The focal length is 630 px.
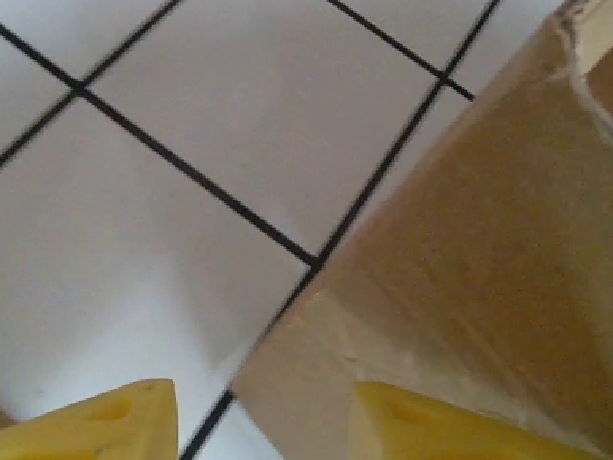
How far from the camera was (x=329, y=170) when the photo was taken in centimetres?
22.3

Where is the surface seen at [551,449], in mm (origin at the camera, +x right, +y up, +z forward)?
(27, -24, 74)

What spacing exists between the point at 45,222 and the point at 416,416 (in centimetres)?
14.2

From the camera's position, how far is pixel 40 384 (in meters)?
0.171

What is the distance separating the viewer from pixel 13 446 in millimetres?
71

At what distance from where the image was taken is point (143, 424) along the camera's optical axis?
3.02 inches

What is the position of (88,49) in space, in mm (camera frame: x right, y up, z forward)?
(-77, 63, 211)

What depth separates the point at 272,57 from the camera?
23.2 centimetres

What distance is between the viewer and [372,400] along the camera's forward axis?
86 mm

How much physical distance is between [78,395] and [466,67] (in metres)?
0.192

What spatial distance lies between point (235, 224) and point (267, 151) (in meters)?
0.030

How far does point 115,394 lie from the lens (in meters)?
0.085

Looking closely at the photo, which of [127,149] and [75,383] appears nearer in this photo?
[75,383]

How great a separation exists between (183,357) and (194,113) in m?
0.083

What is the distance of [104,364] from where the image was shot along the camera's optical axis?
0.584 feet

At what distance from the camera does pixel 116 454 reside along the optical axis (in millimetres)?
70

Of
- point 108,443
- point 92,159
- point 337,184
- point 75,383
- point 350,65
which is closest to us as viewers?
point 108,443

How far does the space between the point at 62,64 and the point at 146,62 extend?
2.9 centimetres

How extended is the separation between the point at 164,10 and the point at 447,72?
0.115 metres

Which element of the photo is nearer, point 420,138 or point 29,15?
point 29,15

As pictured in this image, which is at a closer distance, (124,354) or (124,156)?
(124,354)

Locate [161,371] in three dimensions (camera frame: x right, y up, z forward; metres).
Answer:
(-0.042, -0.041, 0.182)

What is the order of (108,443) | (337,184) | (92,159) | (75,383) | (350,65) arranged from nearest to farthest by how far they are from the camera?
(108,443) → (75,383) → (92,159) → (337,184) → (350,65)
